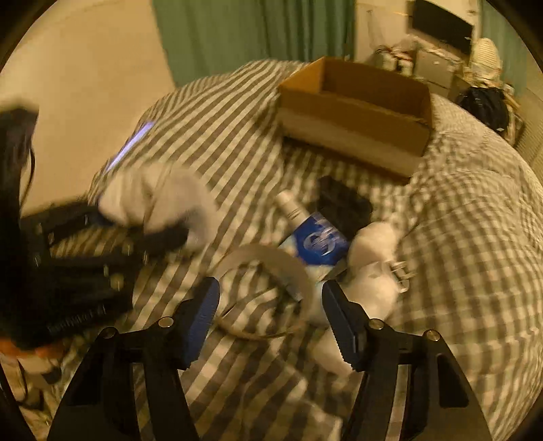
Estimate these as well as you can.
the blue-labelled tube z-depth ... 19.9 cm
